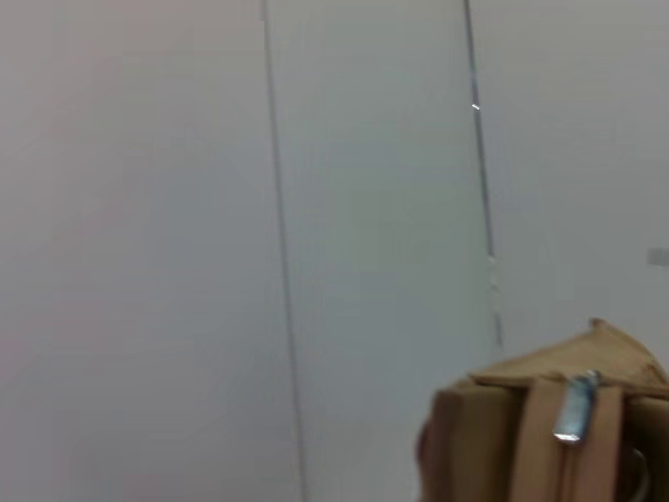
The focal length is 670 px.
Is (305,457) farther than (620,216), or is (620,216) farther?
(620,216)

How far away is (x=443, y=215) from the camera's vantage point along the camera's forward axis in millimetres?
815

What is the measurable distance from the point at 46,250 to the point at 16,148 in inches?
2.28

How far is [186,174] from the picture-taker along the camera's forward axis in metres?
0.477

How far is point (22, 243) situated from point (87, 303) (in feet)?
0.172

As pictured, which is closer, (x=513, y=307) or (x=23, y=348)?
(x=23, y=348)

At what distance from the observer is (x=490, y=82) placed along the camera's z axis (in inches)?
35.47

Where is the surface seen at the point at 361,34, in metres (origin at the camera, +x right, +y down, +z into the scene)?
(0.027, -0.222, 0.694)

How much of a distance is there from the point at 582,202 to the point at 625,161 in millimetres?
68

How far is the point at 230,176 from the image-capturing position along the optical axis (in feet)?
1.689

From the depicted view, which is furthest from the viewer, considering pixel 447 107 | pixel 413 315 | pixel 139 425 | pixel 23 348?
pixel 447 107

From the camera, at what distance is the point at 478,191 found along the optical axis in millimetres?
908

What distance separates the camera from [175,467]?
17.39 inches

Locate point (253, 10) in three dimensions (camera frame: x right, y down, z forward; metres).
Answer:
(-0.067, -0.199, 0.561)

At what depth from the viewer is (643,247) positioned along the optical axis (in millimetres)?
802

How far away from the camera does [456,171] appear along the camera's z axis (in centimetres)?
85.3

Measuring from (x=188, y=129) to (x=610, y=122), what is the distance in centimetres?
54.7

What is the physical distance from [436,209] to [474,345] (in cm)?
18.8

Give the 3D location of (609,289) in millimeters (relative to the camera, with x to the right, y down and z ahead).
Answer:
(334, 46, 828)

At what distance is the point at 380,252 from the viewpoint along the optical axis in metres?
0.685

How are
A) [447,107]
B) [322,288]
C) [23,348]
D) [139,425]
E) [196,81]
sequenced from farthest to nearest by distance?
[447,107] → [322,288] → [196,81] → [139,425] → [23,348]

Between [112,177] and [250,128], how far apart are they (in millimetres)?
147

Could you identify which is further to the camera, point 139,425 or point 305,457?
point 305,457
